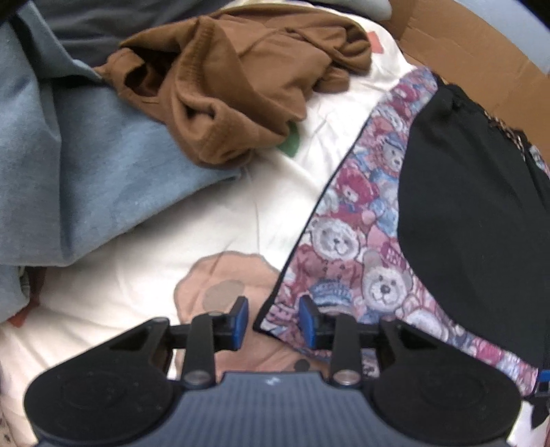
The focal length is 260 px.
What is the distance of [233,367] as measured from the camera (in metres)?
0.155

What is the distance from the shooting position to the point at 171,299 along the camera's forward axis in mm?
170

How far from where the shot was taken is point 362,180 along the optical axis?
0.200 meters

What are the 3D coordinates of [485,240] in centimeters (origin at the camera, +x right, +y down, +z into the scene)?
(23.1, -0.2, 20.1)

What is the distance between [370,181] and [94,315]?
25.6cm

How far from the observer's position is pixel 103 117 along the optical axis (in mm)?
135

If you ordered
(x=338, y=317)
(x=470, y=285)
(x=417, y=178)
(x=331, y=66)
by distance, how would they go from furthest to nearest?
1. (x=331, y=66)
2. (x=417, y=178)
3. (x=470, y=285)
4. (x=338, y=317)

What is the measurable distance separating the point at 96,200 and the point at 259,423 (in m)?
0.167

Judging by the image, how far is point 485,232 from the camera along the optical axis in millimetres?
205

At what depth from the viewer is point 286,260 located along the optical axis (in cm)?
17.5

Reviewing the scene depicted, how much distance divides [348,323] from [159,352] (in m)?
0.070

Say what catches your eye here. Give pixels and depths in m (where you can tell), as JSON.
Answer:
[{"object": "blue-grey garment", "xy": [69, 165], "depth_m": 0.125}, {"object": "bed sheet", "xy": [144, 282], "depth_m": 0.172}, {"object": "cardboard box", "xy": [481, 45]}, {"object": "black shorts", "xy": [471, 213], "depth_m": 0.212}, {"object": "crumpled brown garment", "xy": [234, 100], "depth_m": 0.154}]

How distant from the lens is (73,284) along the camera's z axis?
161 millimetres

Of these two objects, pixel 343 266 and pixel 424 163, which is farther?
pixel 424 163

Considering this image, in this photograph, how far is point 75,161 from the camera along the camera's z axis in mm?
128

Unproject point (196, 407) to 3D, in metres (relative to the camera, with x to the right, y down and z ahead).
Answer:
(-0.017, 0.037, 0.046)

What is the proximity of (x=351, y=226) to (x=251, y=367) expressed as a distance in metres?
0.126

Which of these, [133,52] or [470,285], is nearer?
[133,52]
